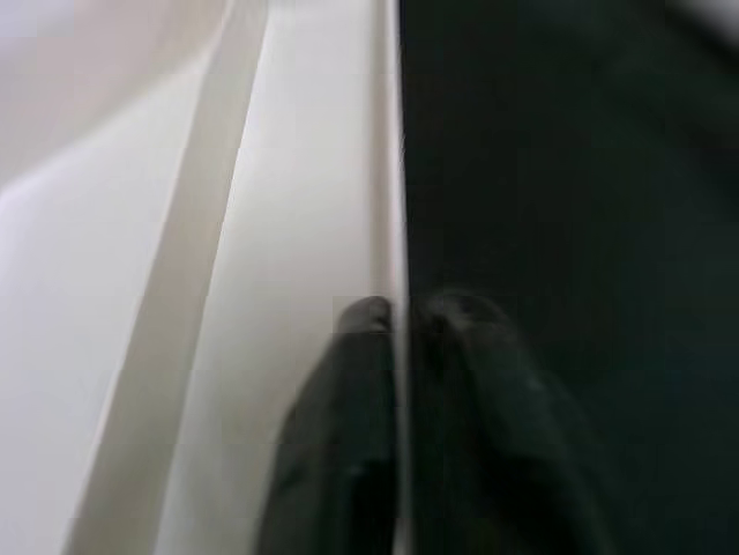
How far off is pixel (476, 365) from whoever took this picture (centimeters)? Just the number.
6.5

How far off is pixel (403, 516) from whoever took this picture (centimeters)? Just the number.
6.8

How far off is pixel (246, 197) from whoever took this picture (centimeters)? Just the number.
16.0

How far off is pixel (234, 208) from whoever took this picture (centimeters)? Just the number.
15.5

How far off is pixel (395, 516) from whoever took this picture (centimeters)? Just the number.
6.6

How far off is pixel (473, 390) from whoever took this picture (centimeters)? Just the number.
6.3

